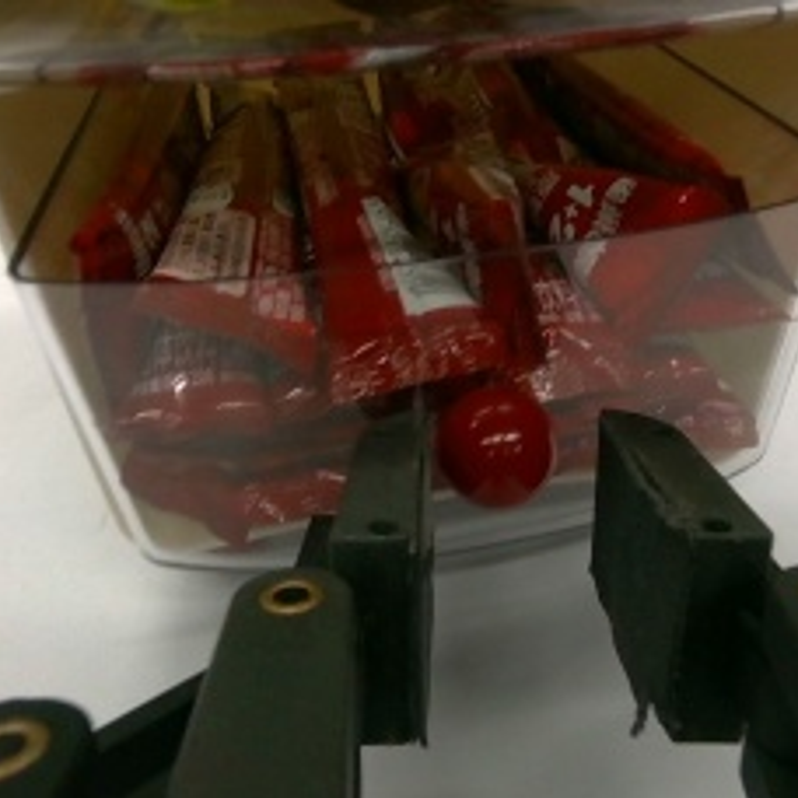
From the image, the width of the red knob located at (495, 439) is estimated at 15 millimetres.
